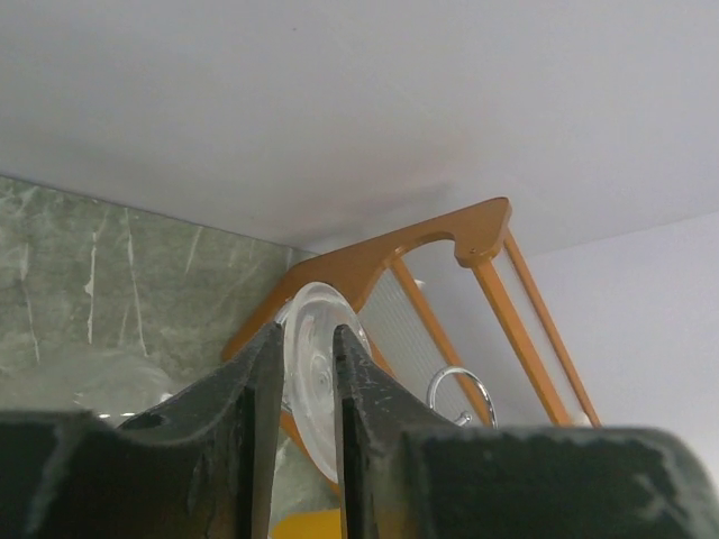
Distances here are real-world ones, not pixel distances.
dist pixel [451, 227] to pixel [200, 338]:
29.2 cm.
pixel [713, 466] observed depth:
66.7 cm.
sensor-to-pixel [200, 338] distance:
52.0 cm.
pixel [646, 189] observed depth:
61.6 cm.
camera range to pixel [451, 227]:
49.7 cm.
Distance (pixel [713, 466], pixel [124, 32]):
82.9 cm.
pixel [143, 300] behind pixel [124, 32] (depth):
19.2 cm.
